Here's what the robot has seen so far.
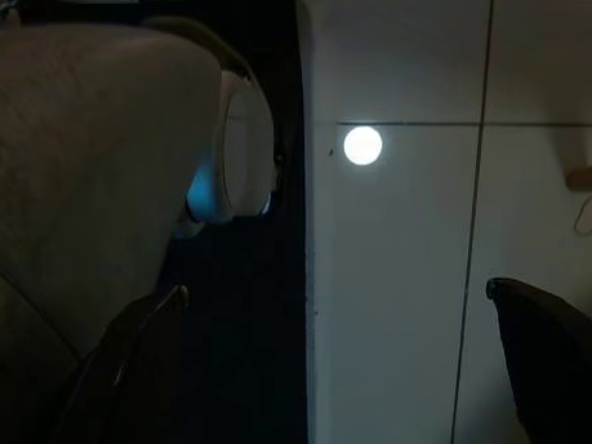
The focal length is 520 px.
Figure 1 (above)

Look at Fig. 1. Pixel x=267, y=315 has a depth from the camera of 0.659 m.
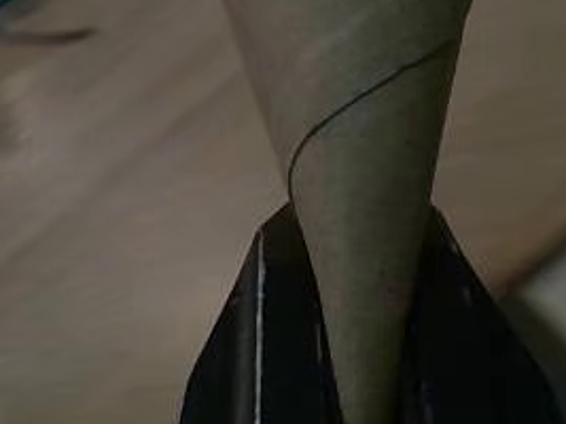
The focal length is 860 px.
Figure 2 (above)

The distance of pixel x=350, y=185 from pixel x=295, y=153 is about 0.007 m.
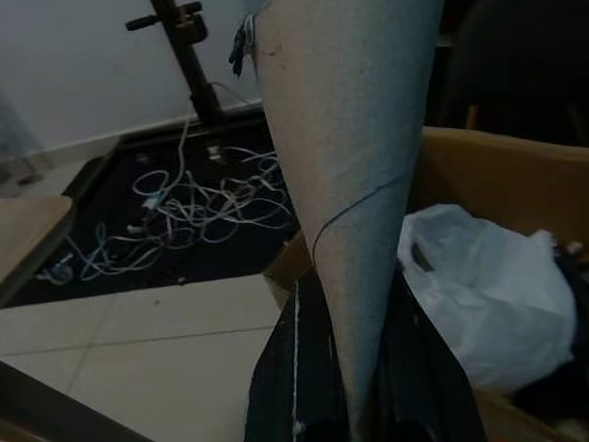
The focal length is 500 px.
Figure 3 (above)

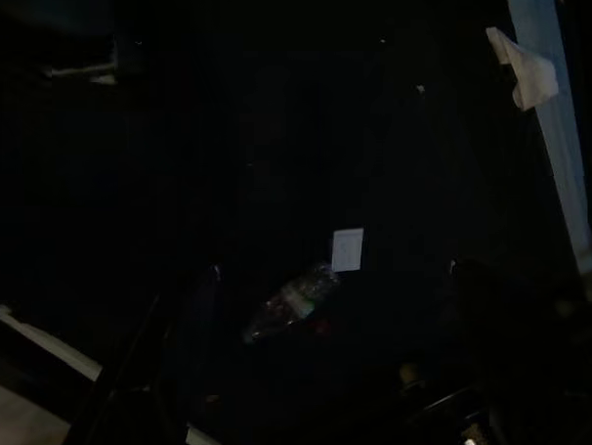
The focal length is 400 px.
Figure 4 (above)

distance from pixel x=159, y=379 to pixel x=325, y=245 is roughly 0.435 m
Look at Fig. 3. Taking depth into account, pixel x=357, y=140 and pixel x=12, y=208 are 0.510 m apart.
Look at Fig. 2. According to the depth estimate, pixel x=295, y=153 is 0.084 m from the camera.
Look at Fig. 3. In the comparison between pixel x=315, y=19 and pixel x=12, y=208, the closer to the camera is pixel x=315, y=19.
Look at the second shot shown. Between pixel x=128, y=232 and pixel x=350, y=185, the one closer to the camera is pixel x=350, y=185.
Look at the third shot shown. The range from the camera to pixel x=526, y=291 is 0.416 m.
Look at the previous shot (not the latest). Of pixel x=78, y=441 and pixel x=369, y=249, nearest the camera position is pixel x=369, y=249.
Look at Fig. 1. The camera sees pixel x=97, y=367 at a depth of 0.076 m.
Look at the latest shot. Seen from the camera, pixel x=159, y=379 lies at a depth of 0.071 m.
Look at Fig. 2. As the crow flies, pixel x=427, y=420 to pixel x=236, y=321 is 0.019 m.
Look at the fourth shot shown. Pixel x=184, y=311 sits 0.086 m from the camera.
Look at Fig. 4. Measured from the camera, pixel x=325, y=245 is 0.502 m away.
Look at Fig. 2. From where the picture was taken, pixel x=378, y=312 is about 0.078 m away.
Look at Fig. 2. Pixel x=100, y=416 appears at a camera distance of 0.268 m.
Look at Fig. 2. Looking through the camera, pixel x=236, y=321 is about 0.078 m away.
